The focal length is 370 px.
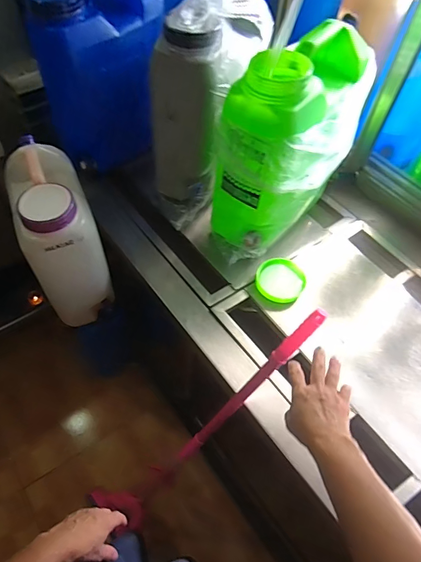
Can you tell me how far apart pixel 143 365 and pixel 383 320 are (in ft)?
2.843

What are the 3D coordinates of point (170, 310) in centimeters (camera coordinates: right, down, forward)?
(-10.3, 8.2, 92.8)

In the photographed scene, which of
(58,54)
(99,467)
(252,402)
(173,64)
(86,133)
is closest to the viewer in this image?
(252,402)

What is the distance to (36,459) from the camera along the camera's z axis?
1230 millimetres

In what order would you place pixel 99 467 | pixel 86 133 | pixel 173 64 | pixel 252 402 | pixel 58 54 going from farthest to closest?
pixel 99 467
pixel 86 133
pixel 58 54
pixel 173 64
pixel 252 402

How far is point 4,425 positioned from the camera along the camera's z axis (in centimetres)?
151.7

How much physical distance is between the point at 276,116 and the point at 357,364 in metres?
0.542

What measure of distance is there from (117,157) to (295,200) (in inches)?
25.10

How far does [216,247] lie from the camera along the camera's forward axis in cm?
105.2

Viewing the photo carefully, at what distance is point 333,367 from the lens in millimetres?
563

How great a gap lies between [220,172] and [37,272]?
50.6cm

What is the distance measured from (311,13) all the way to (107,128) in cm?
73.0

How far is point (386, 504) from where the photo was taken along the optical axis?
362 mm

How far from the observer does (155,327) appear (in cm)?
140.5

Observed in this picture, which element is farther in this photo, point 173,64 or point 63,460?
point 63,460

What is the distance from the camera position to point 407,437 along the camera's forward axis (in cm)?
78.9

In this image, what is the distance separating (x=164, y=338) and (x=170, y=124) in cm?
73.1

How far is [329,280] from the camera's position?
3.304ft

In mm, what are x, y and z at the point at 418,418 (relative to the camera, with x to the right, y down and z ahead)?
(447, 306, 816)

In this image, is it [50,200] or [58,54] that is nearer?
[50,200]

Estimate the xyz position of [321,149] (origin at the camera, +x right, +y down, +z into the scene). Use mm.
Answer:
(221, -259, 847)

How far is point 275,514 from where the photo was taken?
1221mm
